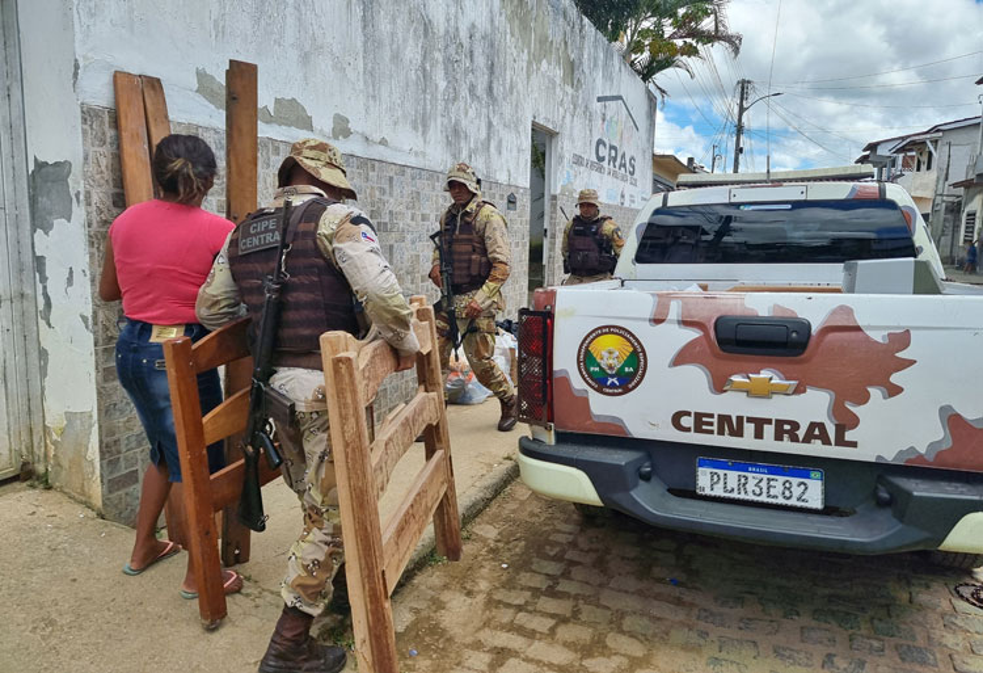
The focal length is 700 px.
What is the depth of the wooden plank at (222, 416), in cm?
256.4
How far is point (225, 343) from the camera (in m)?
2.562
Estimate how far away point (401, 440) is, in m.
2.582
